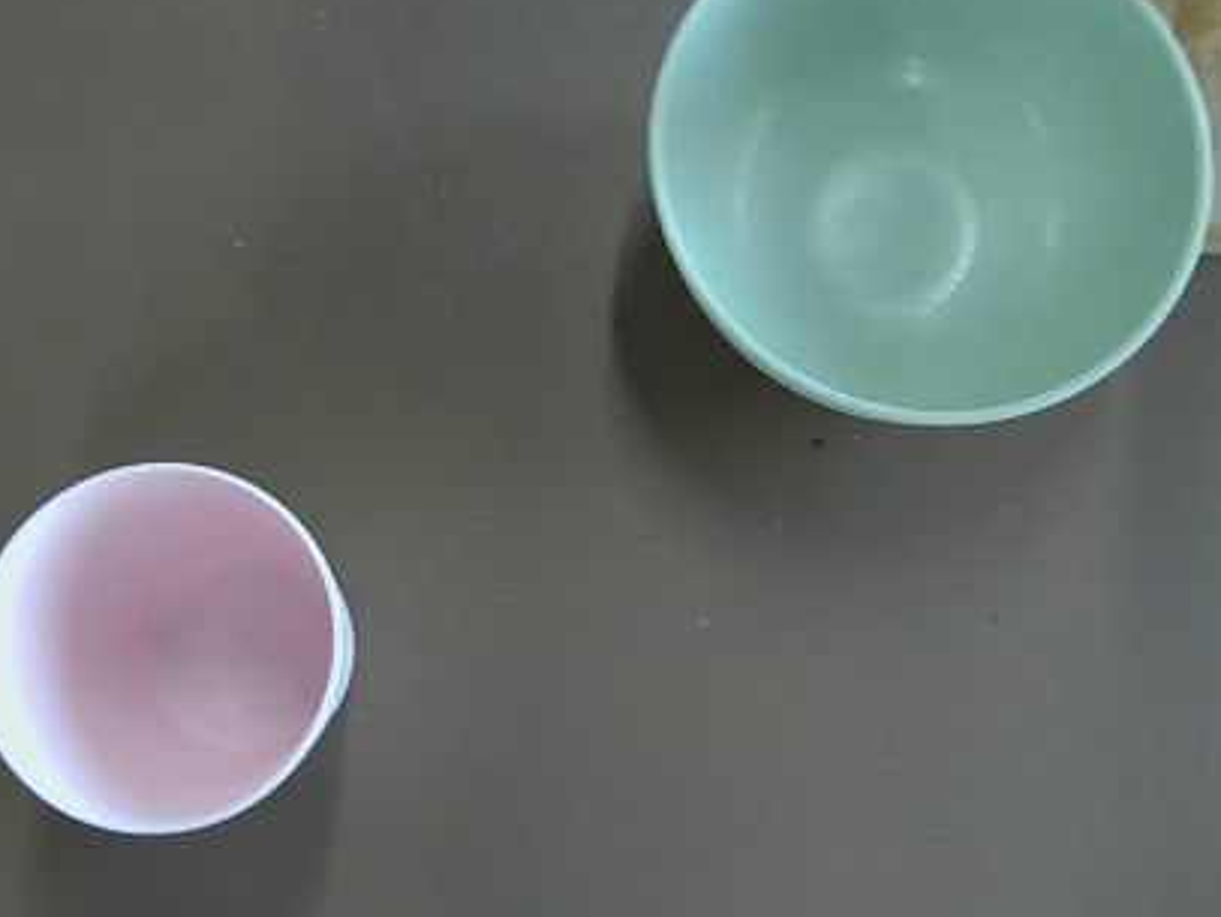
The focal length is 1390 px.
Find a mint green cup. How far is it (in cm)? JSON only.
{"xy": [936, 154], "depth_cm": 38.0}
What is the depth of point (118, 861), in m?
0.363
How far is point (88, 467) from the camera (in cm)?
38.0
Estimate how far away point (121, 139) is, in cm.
39.4
